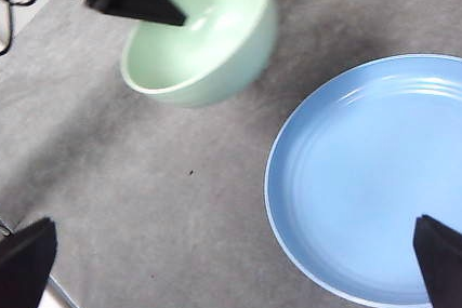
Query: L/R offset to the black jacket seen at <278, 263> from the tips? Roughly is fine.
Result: Not found.
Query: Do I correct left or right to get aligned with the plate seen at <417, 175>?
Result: Right.
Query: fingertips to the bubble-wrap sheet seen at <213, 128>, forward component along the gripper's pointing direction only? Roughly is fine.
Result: No bubble-wrap sheet visible.
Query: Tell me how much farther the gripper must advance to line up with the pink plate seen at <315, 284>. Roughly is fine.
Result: Not visible.
